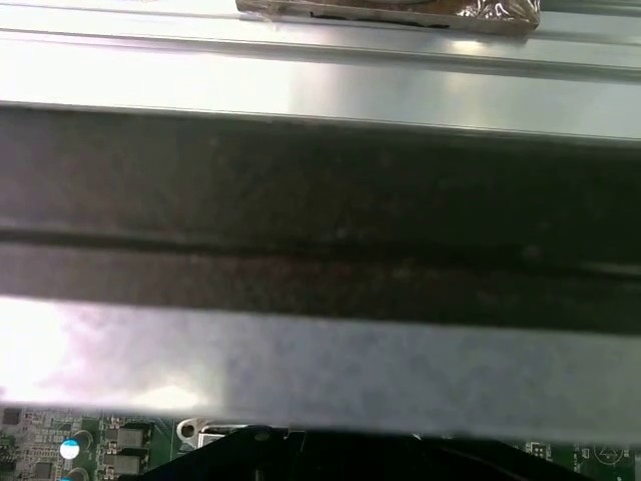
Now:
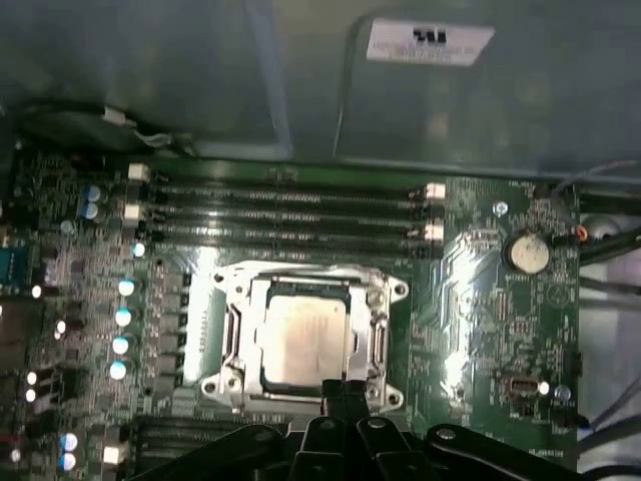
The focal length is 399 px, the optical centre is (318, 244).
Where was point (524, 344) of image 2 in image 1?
out of view
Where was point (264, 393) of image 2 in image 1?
out of view
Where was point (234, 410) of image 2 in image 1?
out of view
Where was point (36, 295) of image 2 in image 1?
out of view
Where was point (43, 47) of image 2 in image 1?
out of view
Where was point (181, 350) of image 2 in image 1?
out of view
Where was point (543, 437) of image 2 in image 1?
out of view
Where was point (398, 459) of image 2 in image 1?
on the gripper
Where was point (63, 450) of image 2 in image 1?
out of view
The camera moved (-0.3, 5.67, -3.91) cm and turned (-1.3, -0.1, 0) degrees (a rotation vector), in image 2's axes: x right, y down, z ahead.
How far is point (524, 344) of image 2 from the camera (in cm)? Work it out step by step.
In image 1: out of view, so can't triangulate
Depth ≈ 20.6 cm
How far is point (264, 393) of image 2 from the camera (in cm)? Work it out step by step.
In image 1: out of view, so can't triangulate
Depth ≈ 19.8 cm
